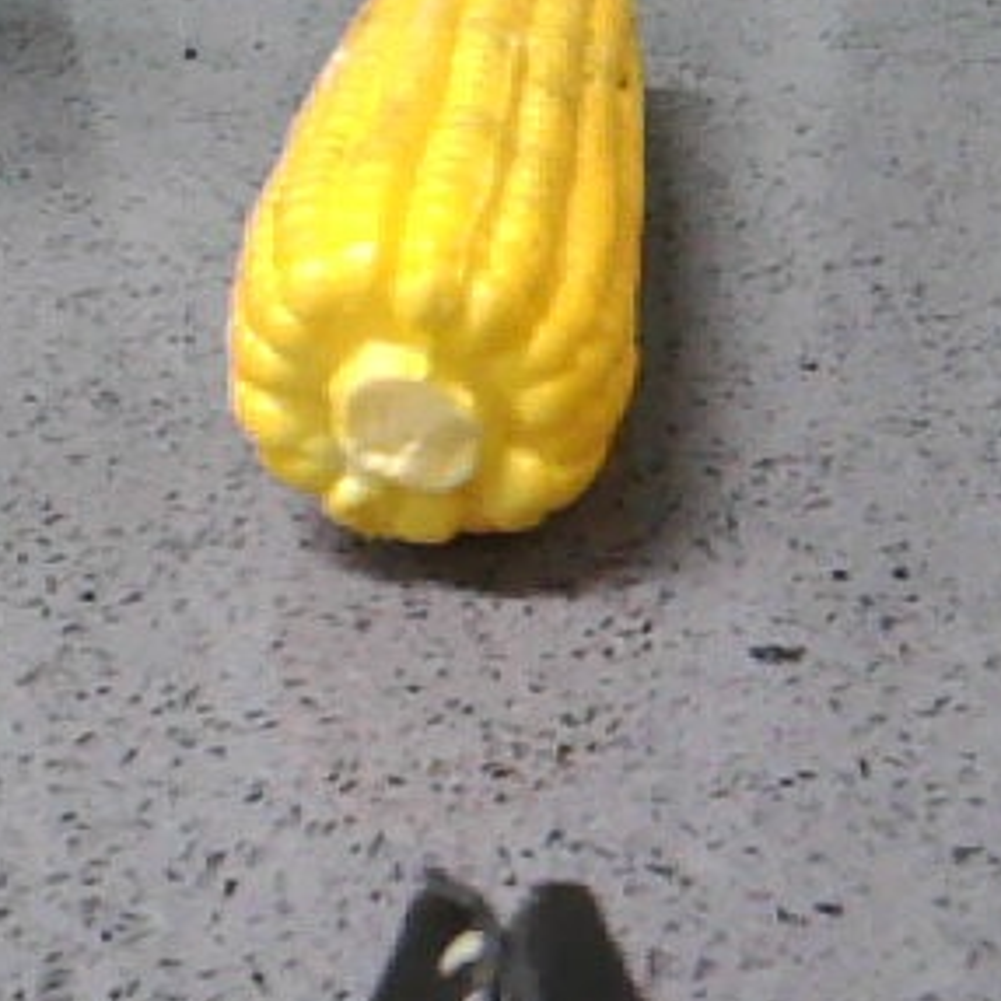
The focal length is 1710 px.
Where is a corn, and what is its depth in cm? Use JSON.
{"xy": [432, 330], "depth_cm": 19.2}
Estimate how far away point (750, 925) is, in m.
0.17
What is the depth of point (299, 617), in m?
0.21
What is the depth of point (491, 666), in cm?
20.5
